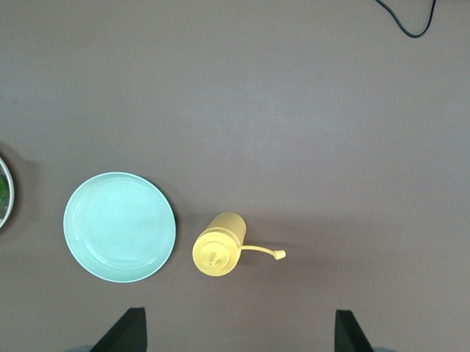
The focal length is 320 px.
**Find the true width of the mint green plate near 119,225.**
7.7 inches

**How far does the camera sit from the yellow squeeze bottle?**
16.4 inches

